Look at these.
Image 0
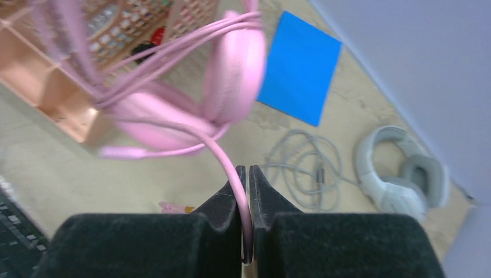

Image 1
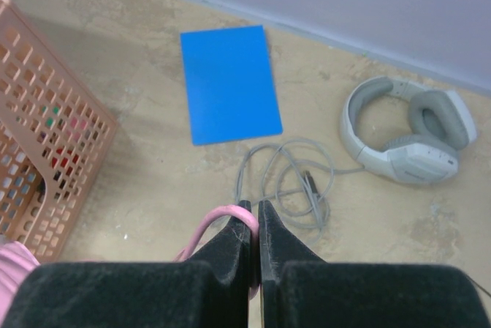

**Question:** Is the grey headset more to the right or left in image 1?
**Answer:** right

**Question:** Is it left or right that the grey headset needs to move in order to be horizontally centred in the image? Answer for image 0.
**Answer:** left

